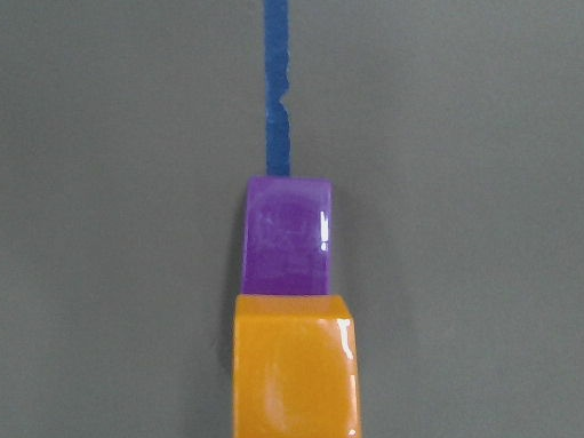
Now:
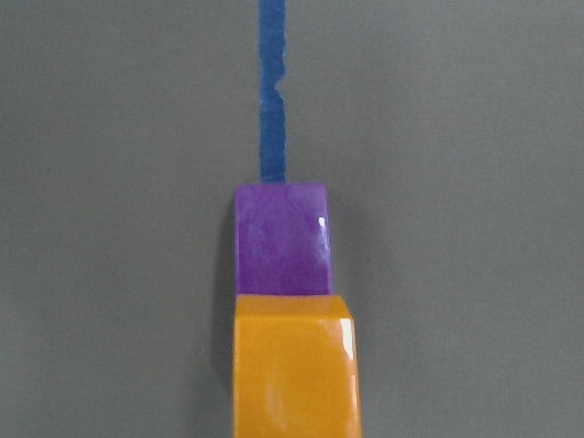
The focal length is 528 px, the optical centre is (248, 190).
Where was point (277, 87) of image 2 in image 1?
[282, 89]
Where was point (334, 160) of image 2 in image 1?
[337, 159]
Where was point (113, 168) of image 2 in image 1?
[126, 165]
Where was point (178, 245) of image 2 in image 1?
[188, 239]
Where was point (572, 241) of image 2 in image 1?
[568, 240]
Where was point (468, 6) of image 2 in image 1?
[469, 10]
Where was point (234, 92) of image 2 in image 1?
[242, 93]
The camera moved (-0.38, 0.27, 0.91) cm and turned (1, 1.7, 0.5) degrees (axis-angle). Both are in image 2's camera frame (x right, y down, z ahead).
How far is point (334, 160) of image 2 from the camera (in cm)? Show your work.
Match in image 1: (337, 159)
Lens distortion: small
With the camera's turn undone = (337, 159) rotated by (-1, -1.7, -0.5) degrees = (321, 168)
Parallax in x = 321 - 334 = -13 px
Pixels from centre = 321 - 248 = 73 px
Depth = (focal length · move right - pixels from centre · move ahead) / parallax = (528 · (-0.38) - 73 · 0.91) / (-13) = (-200.64 - 66.43) / (-13) = -267.07 / (-13) = 20.5 cm
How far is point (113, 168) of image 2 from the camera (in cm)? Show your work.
Match in image 1: (126, 165)
Lens distortion: small
With the camera's turn undone = (126, 165) rotated by (-1, -1.7, -0.5) degrees = (109, 175)
Parallax in y = 175 - 168 = 7 px, too small to triangulate
Estimated depth ≈ 20.3 cm
